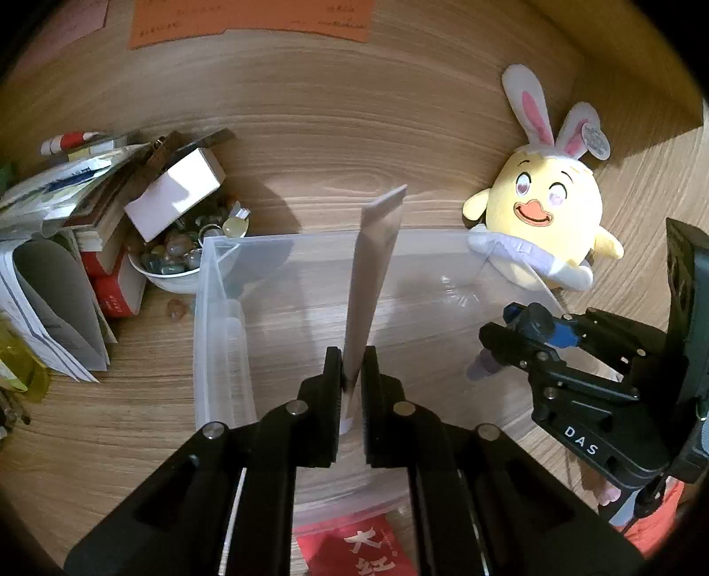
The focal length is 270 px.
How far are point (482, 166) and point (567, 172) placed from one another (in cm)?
12.1

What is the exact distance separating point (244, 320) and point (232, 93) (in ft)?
0.632

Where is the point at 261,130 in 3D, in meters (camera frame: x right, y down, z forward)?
(-0.083, -0.139, 0.205)

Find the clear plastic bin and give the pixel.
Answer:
(208,310)

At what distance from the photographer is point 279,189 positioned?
255mm

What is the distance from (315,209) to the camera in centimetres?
28.6

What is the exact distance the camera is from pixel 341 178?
26.9 cm

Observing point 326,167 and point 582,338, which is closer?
point 582,338

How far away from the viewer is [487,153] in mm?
293

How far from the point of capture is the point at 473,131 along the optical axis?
26.5 centimetres

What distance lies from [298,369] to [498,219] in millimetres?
273

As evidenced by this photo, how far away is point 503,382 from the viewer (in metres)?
0.209

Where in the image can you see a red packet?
[368, 550]

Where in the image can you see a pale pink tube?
(372, 275)

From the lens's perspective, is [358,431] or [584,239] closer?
[358,431]

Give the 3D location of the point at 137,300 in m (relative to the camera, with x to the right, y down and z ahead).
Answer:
(-0.181, 0.012, 0.175)

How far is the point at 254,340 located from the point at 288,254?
0.073 metres

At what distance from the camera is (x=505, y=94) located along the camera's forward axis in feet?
0.753

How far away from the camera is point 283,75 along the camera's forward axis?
173mm

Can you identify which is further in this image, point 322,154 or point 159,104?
point 322,154
